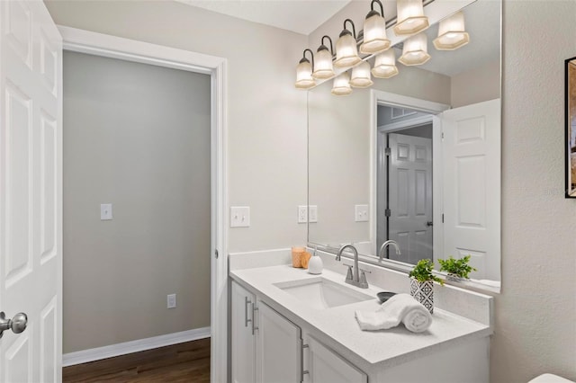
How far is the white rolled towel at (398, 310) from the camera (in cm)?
119.5
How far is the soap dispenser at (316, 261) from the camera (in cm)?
198.3
